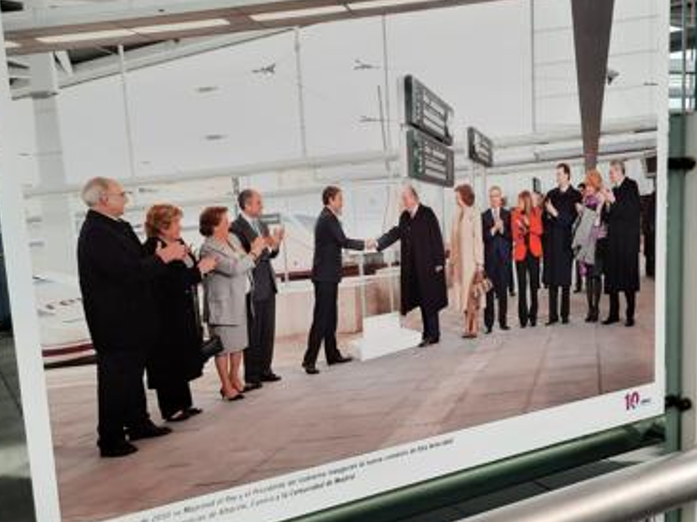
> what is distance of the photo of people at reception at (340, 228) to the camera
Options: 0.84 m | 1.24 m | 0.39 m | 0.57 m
1.24 m
